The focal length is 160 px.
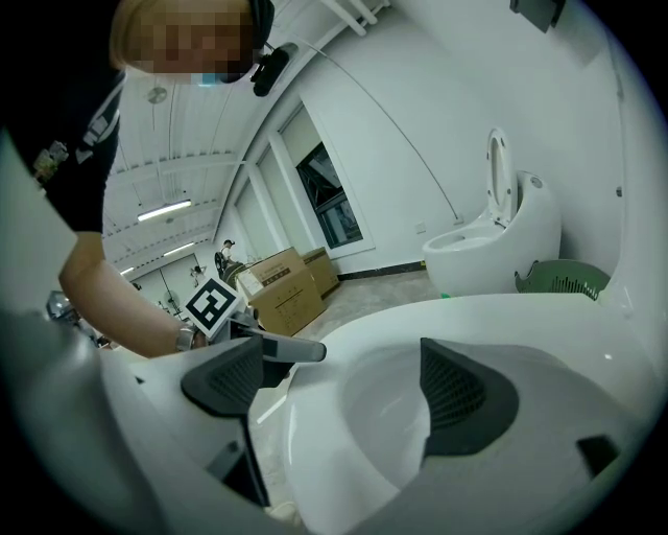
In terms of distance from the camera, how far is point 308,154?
1976 millimetres

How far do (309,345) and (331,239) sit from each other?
2.307m

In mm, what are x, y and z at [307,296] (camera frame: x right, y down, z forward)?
(-248, 306, 1367)

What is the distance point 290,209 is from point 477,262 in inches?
104.91

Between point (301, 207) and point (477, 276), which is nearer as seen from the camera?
point (477, 276)

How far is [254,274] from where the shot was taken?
1.120 metres

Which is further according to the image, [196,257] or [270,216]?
[196,257]

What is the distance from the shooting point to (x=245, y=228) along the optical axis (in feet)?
13.349

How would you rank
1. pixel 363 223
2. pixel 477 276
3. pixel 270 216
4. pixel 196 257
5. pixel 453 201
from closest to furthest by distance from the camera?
pixel 477 276 < pixel 453 201 < pixel 363 223 < pixel 270 216 < pixel 196 257

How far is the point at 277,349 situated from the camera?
16.3cm

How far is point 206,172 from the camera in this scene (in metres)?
2.509

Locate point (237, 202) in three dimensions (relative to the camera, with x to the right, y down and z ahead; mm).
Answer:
(-2759, -1681, 3871)

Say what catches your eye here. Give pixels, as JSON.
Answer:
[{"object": "seat", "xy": [502, 323]}]

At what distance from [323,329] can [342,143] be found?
72.26 inches

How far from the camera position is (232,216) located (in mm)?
3978

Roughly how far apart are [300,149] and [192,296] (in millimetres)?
2554

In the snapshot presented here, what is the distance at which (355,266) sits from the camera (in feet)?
6.580

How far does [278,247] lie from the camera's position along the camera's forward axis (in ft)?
9.908
